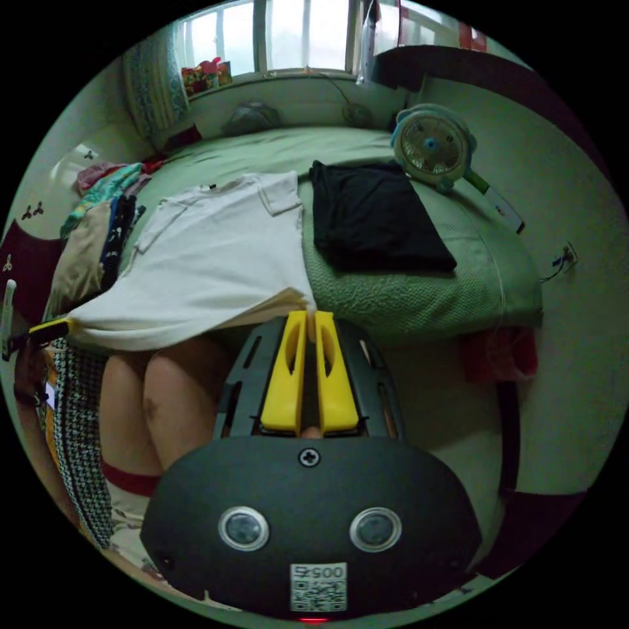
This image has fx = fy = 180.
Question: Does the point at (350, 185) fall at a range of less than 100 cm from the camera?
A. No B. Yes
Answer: B

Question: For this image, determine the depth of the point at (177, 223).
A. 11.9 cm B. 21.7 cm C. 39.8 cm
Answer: C

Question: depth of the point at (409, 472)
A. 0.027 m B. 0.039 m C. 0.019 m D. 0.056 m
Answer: B

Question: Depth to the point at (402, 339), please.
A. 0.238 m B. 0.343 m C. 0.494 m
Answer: B

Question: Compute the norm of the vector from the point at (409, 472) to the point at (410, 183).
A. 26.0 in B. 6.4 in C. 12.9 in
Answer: A

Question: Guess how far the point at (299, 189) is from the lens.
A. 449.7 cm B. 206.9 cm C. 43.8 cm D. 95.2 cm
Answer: C

